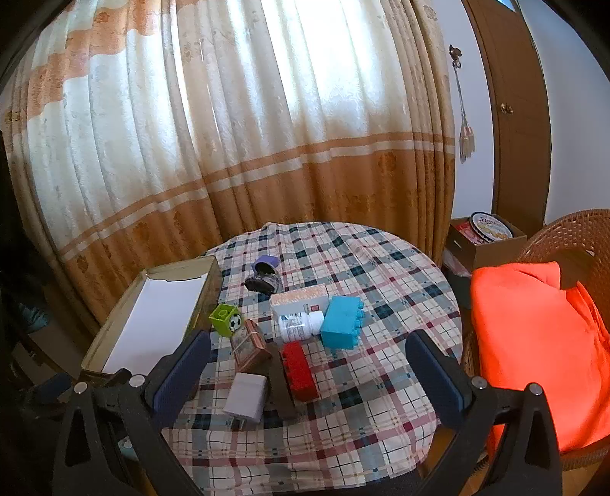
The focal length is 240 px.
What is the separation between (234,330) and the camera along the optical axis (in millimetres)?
304

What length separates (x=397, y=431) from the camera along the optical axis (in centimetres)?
15.0

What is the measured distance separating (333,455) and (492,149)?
1468 millimetres

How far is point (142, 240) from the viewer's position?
0.734m

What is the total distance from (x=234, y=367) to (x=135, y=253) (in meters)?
0.726

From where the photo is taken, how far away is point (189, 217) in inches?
29.16

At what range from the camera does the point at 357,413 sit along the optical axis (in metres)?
0.178

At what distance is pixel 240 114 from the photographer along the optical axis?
609 millimetres

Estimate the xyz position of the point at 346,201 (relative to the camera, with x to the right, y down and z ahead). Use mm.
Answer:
(156, -174, 863)

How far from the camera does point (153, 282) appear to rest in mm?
445

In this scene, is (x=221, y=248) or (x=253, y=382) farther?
(x=221, y=248)

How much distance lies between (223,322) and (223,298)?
12.1 cm

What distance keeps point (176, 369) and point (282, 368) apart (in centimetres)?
18.5

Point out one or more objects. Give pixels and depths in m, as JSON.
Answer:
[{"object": "green cube", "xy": [225, 319], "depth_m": 0.292}, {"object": "red brick", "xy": [299, 370], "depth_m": 0.216}, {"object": "black hair clip", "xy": [263, 284], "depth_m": 0.377}, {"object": "white pill bottle", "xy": [299, 324], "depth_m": 0.273}, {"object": "copper-framed box", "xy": [250, 345], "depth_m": 0.251}, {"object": "white charger block", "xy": [246, 397], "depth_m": 0.205}]

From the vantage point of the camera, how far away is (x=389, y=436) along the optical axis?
0.488 feet

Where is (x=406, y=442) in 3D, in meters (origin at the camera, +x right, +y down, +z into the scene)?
(0.089, 0.168, 0.138)

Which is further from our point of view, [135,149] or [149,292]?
[135,149]
